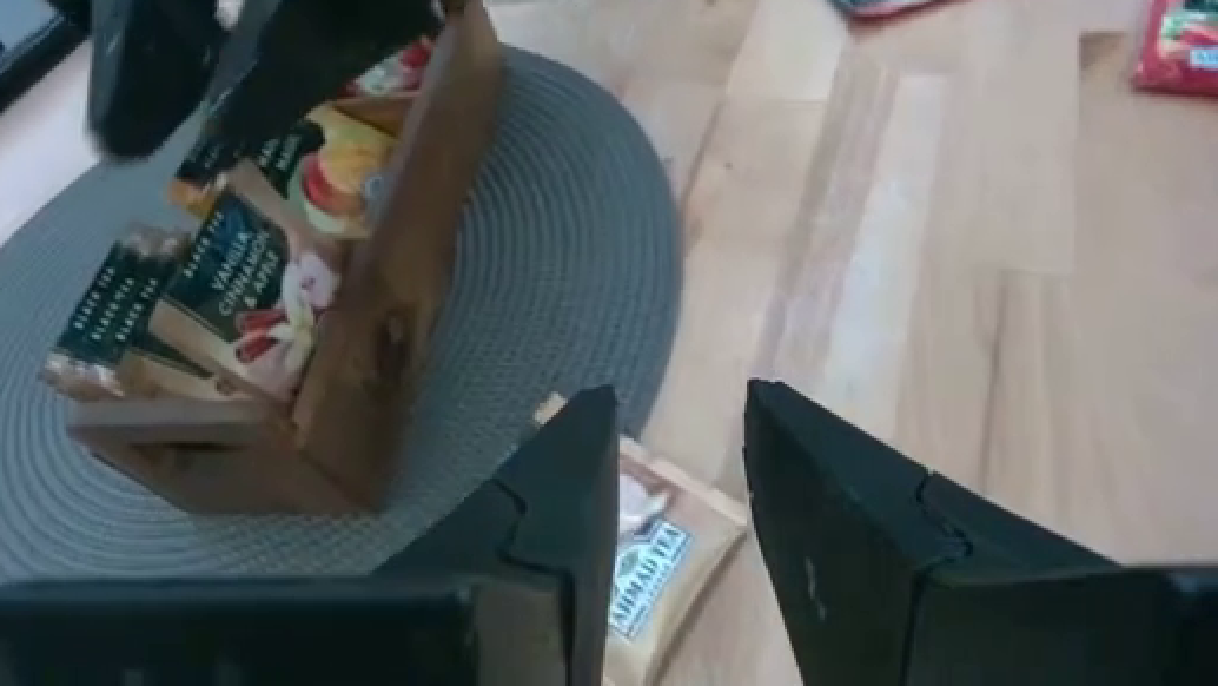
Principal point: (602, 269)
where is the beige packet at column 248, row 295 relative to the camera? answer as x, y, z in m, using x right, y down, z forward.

-0.117, 0.009, 0.251

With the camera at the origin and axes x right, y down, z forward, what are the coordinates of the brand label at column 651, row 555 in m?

0.014, 0.085, 0.226

